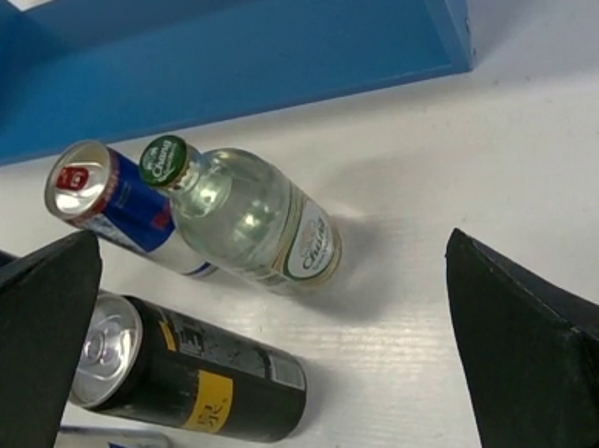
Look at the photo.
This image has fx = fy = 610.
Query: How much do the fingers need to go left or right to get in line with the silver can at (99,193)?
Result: 11 centimetres left or so.
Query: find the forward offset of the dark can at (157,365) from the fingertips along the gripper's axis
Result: 3 centimetres ahead.
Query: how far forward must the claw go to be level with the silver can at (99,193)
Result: 13 centimetres.
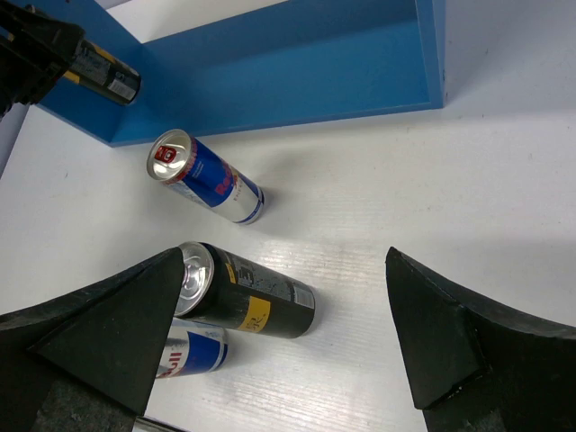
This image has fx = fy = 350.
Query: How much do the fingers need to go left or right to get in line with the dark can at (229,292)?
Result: 4 centimetres left or so.
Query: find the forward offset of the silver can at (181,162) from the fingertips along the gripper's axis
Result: 15 centimetres ahead.
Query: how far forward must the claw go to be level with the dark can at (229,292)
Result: 3 centimetres.
